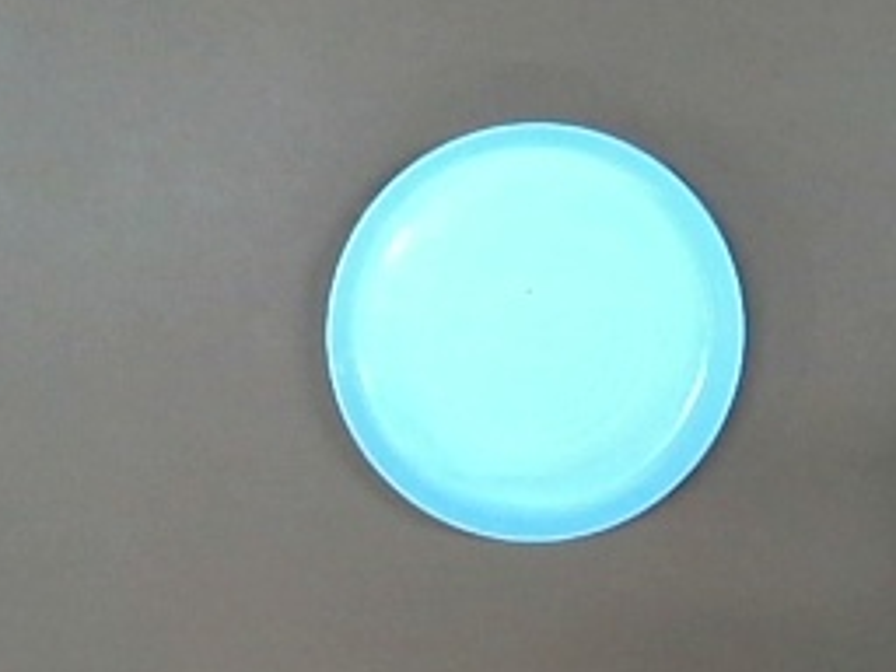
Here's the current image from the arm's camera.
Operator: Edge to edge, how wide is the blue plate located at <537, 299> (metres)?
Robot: 0.187
